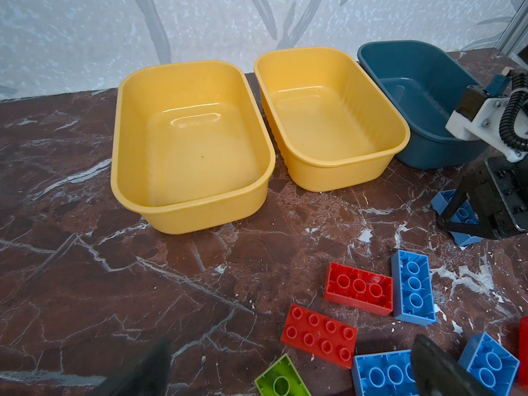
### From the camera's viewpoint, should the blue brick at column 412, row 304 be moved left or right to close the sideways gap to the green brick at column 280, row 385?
Left.

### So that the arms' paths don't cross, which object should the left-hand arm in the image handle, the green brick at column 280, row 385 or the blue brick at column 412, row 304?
The green brick.

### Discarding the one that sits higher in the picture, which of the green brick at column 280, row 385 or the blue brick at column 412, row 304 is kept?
The green brick.

